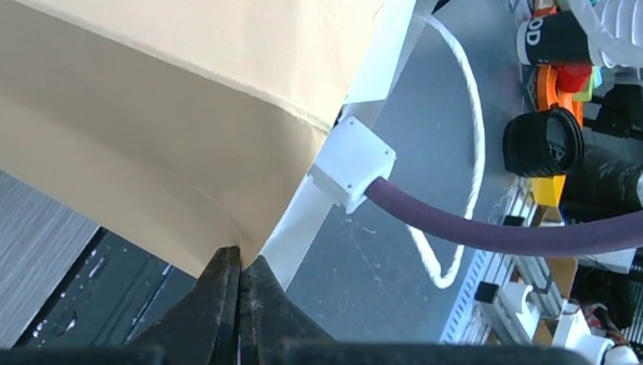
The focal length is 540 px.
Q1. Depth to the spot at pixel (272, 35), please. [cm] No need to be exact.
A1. ~11 cm.

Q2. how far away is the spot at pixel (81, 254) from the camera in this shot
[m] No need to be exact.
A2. ~0.34 m.

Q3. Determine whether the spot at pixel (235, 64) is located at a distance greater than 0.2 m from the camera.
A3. No.

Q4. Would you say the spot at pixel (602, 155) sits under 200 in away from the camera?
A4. Yes.

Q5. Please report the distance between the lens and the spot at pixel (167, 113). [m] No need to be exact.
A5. ~0.12 m.

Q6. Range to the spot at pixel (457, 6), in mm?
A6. ~682 mm.

